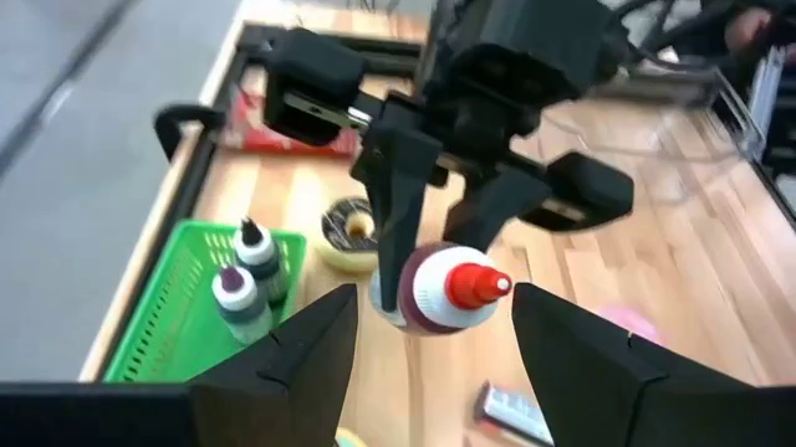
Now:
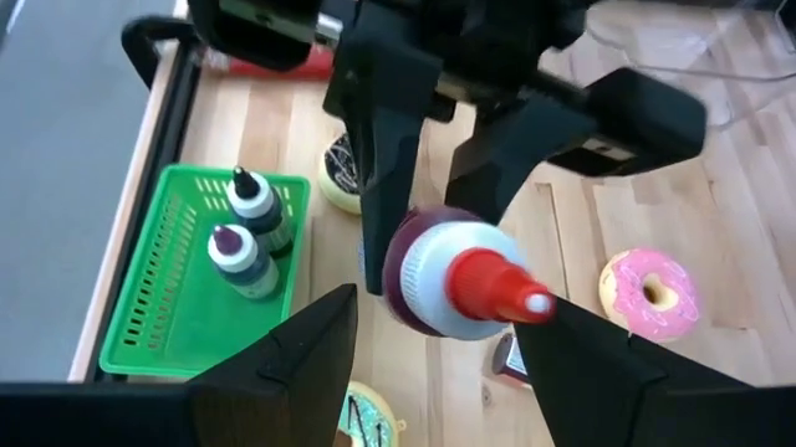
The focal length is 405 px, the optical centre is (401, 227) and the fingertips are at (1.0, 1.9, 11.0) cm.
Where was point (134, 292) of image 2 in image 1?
[139, 331]
